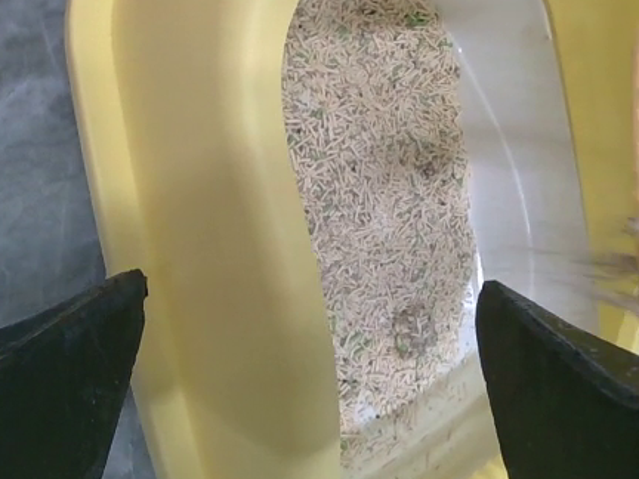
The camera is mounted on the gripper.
nearer the camera, point (579, 365) or point (623, 185) ... Point (579, 365)
depth of point (219, 184) ... 5.9 inches
point (163, 352) distance to camera ... 7.5 inches
nearer to lens (point (200, 256) / point (367, 133)) ... Point (200, 256)
real distance point (219, 184) to point (445, 124) ... 10.1 inches
point (445, 124) depth from viewpoint ... 14.7 inches
